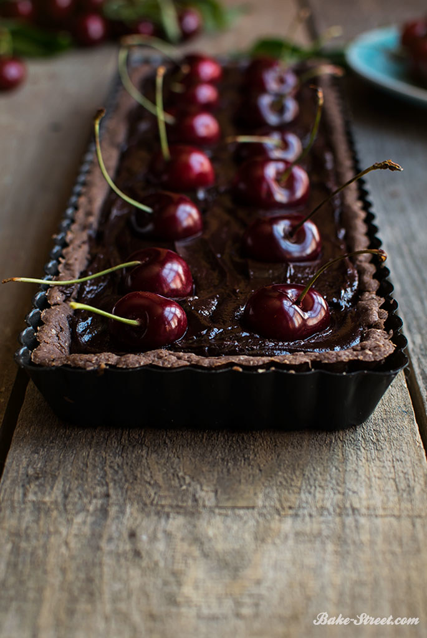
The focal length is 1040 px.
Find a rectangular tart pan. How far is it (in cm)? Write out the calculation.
Pixel: (216, 384)
Edge pixels: (15, 359), (392, 378)
Size in pixels = √((392 − 15)² + (378 − 359)²) = 377 px
Real size ≈ 11.0 cm
Depth = focal length × real size / size in pixels = 1040 × 11.0 / 377 = 30.3 cm
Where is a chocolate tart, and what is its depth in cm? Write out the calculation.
Pixel: (217, 298)
Edge pixels: (42, 291), (393, 308)
Size in pixels = √((393 − 42)² + (308 − 291)²) = 351 px
Real size ≈ 10.6 cm
Depth = focal length × real size / size in pixels = 1040 × 10.6 / 351 = 31.4 cm
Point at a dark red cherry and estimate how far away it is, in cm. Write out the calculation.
Pixel: (286, 313)
Edge pixels: (243, 312), (329, 314)
Size in pixels = √((329 − 243)² + (314 − 312)²) = 86 px
Real size ≈ 2.6 cm
Depth = focal length × real size / size in pixels = 1040 × 2.6 / 86 = 31.4 cm
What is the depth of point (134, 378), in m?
0.297
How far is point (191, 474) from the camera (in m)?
0.302
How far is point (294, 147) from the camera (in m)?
0.406
